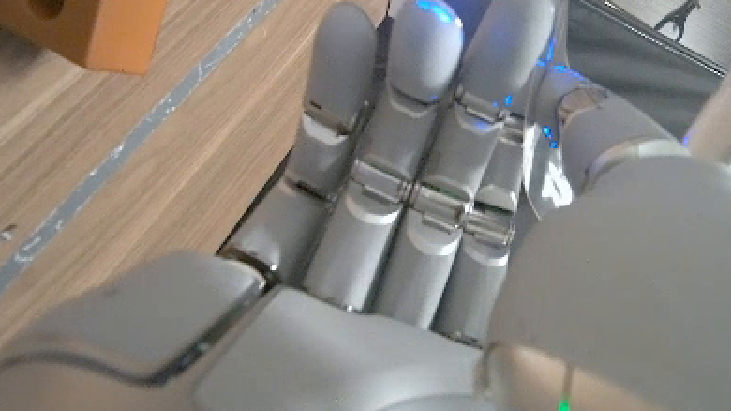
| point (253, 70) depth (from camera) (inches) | 18.9 |
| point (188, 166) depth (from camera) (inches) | 17.6 |
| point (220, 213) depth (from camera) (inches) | 22.1 |
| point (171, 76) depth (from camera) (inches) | 14.5 |
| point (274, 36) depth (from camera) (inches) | 19.3 |
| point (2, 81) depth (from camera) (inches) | 10.0 |
